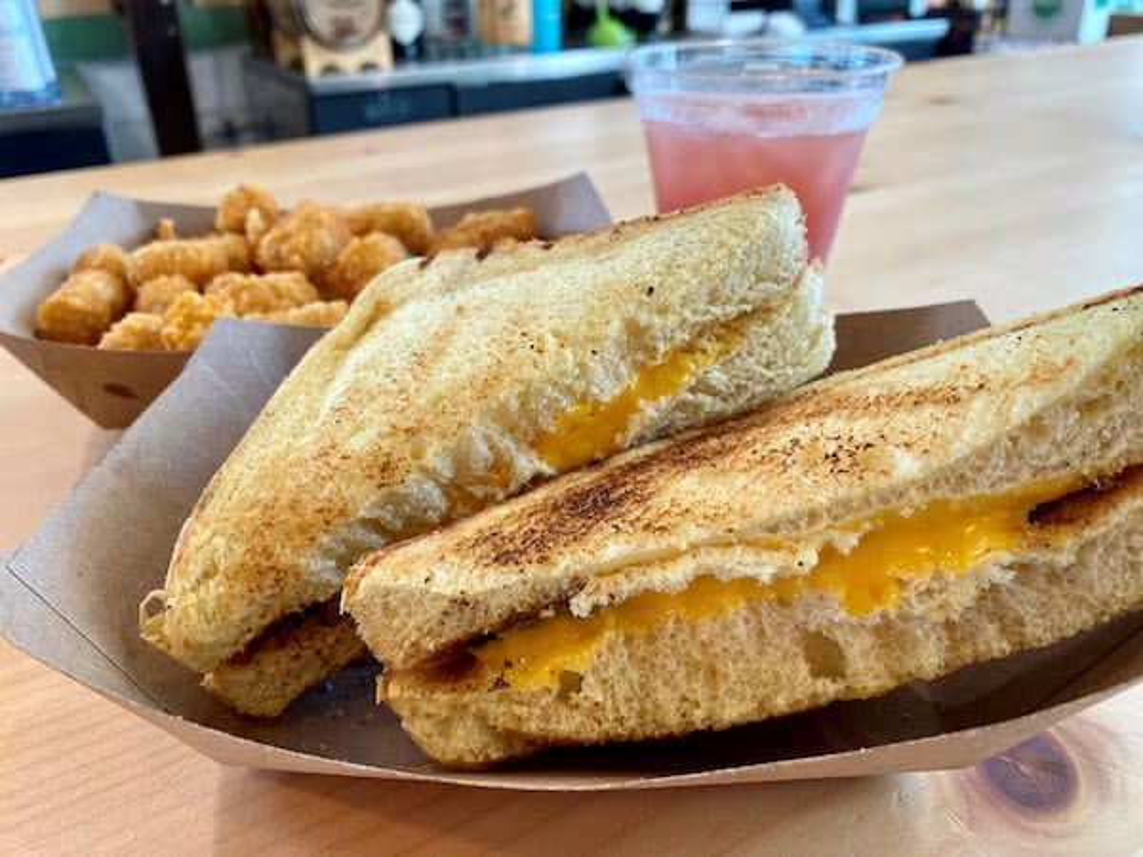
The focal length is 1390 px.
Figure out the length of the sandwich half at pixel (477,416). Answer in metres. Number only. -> 0.164
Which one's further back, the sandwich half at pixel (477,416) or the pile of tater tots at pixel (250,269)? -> pile of tater tots
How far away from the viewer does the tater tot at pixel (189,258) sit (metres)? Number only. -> 0.421
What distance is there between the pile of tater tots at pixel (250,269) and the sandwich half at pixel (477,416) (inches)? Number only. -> 7.2
